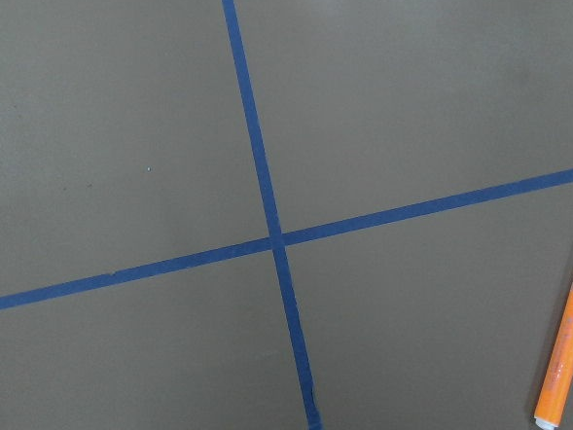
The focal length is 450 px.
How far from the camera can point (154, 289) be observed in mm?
359

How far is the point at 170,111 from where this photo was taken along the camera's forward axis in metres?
0.386

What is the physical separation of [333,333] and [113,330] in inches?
6.73

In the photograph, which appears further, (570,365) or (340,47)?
(340,47)

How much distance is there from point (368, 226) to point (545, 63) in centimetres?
19.8

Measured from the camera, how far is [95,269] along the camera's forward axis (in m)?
0.366

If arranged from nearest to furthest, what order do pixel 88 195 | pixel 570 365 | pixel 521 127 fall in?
pixel 570 365, pixel 521 127, pixel 88 195

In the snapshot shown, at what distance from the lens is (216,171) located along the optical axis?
372 millimetres

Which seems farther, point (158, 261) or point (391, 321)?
point (158, 261)

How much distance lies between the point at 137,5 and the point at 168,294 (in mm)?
260

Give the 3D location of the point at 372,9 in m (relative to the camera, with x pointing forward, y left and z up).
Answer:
(0.387, -0.074, 0.177)

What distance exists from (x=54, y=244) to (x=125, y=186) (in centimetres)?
7.4

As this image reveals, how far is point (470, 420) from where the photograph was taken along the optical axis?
319 millimetres

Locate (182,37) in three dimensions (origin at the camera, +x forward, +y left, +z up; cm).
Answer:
(39.8, 9.1, 15.6)

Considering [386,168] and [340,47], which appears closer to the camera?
[386,168]

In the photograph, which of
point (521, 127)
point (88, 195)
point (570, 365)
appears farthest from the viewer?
point (88, 195)

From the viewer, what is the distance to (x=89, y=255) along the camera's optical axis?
1.209ft

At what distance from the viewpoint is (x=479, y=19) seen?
1.233ft

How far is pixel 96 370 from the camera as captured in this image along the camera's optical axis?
0.351 metres

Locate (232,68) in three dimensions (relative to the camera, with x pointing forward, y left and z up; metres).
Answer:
(0.388, 0.047, 0.126)

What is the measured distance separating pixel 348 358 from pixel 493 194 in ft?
0.554

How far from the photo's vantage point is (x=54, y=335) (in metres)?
0.359

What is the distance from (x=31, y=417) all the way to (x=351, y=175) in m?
0.311
